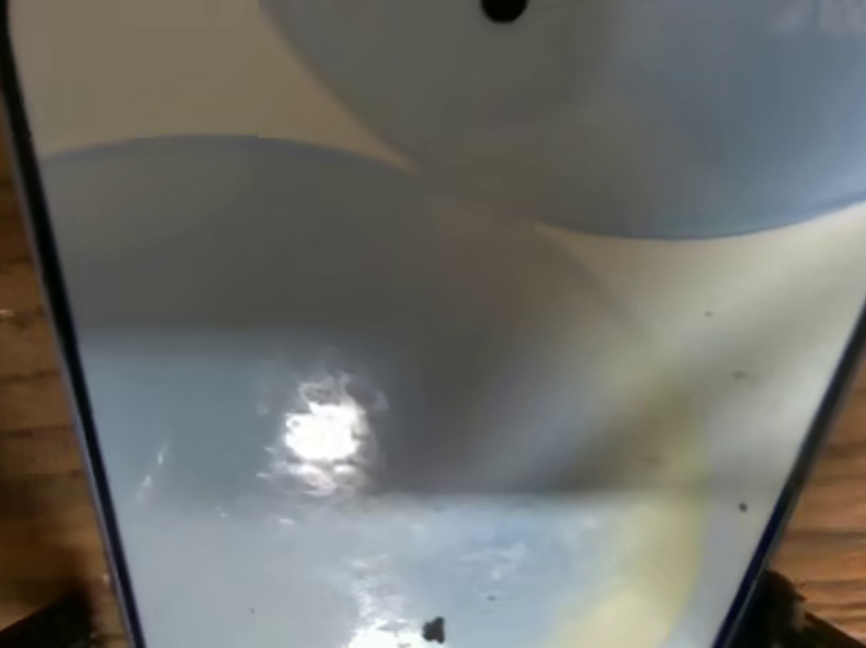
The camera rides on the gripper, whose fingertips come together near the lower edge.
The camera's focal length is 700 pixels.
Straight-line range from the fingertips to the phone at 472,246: 5.8 centimeters.
